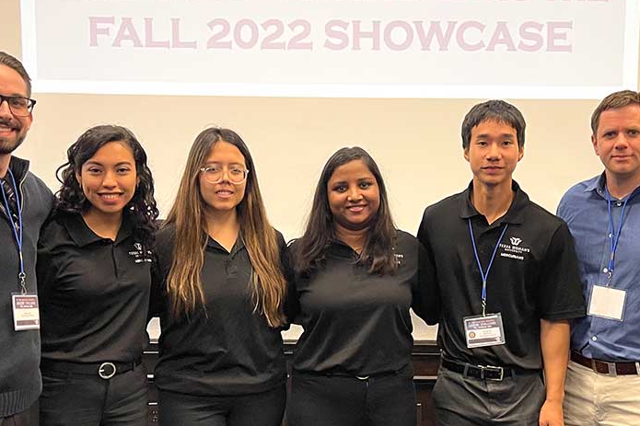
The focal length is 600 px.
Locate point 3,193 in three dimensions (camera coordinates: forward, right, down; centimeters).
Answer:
(161, -85, -5)

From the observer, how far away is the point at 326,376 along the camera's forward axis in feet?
6.05

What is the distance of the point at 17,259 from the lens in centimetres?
159

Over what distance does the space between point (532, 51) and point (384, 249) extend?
1.43 m

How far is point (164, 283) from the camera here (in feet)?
6.08

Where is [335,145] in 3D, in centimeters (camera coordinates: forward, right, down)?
(284, 7, -31)

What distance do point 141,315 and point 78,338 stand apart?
0.18m

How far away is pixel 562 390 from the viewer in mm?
1863

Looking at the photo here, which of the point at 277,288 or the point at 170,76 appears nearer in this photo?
the point at 277,288

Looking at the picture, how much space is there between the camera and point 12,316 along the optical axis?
1560 mm

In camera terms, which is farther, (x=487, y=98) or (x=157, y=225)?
(x=487, y=98)

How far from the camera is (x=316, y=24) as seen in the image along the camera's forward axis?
2.75 meters

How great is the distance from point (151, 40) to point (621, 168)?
1.98 m

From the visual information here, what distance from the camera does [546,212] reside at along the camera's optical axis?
191cm

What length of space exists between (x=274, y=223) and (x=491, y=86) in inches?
46.5

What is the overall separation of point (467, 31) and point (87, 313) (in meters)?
2.01

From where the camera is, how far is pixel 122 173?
1.77 metres

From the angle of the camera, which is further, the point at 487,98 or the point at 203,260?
the point at 487,98

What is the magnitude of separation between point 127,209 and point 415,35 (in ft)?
5.11

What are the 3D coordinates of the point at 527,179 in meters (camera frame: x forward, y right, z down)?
(2.86, 0.98, -0.16)

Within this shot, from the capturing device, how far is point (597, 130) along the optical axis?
6.26 ft
